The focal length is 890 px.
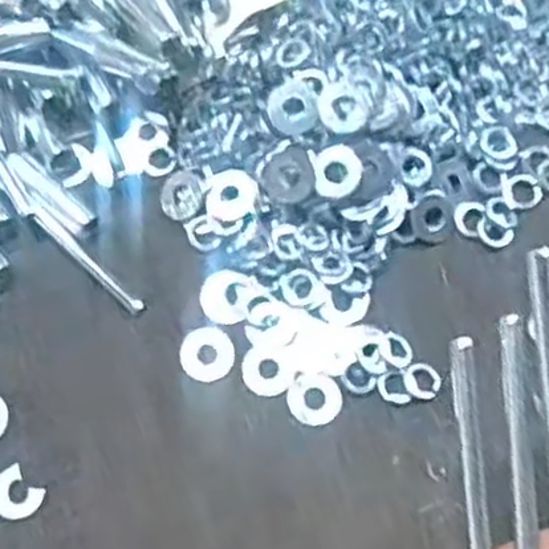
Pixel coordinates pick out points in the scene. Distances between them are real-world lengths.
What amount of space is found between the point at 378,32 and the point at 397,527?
0.581 feet

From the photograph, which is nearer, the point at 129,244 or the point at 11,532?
the point at 11,532

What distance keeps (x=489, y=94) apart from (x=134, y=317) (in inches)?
6.25

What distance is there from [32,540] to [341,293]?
0.14 meters

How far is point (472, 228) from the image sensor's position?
332 millimetres

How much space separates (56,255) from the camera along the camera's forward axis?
32.8cm

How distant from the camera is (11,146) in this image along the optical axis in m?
0.33

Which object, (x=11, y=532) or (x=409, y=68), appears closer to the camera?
(x=11, y=532)

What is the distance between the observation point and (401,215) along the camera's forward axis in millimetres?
326

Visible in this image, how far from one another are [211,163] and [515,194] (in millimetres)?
114

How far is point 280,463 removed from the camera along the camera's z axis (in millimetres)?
301

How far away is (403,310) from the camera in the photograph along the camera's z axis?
0.32 meters

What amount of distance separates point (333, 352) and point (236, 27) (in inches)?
4.98

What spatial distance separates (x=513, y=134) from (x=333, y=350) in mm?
110

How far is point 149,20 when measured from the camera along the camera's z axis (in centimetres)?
33.2

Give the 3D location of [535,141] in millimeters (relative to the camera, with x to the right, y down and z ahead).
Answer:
(99, -51, 344)

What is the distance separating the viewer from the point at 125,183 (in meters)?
0.34

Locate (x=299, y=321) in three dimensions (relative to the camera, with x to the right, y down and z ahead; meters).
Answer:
(0.009, 0.017, 0.321)

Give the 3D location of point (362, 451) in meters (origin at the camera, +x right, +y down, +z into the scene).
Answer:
(0.030, 0.061, 0.306)

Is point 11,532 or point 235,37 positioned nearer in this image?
point 11,532

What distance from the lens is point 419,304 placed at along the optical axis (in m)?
0.33
